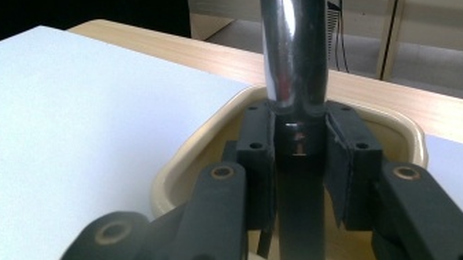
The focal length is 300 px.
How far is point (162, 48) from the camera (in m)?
0.474
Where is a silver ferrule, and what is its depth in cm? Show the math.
Pixel: (293, 4)
Edge pixels: (265, 71), (327, 70)
Span in pixels = sqrt((327 - 265)^2 + (71 - 70)^2) = 62 px
True span: about 1.9 cm
Depth = focal length * true span / span in pixels = 300 * 1.9 / 62 = 9.2 cm
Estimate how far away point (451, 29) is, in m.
1.195
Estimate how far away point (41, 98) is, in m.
0.341
